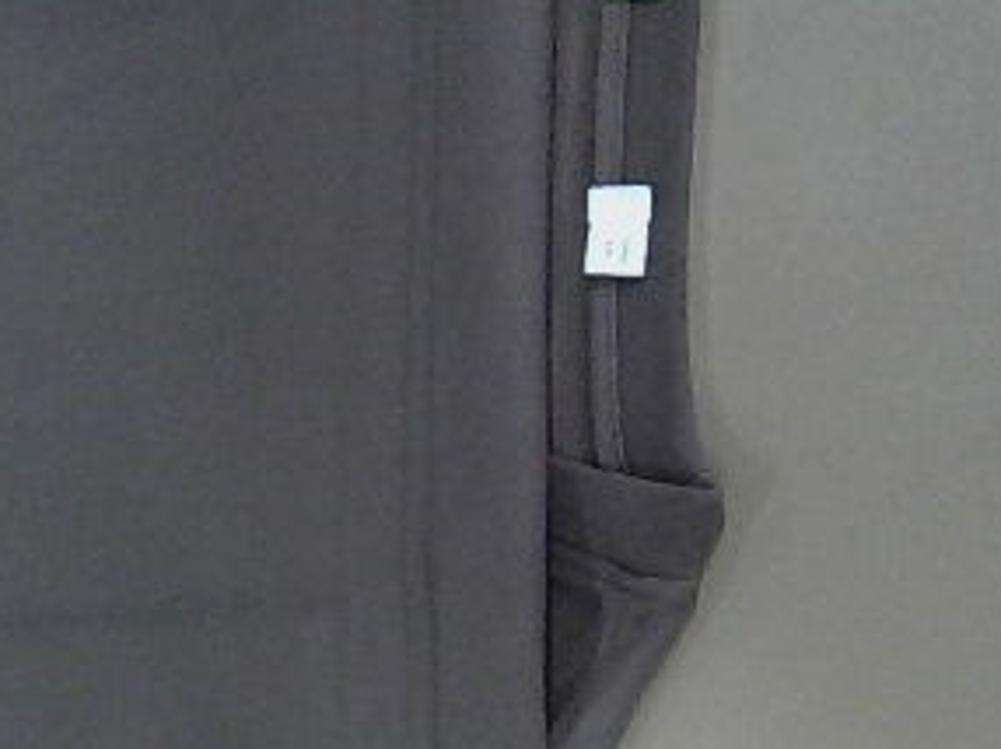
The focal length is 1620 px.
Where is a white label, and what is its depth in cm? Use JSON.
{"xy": [617, 204], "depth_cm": 32.9}
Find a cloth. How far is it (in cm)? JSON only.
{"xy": [148, 505], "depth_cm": 37.1}
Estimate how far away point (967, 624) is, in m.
0.294
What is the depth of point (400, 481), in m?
0.343
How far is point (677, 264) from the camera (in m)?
0.323
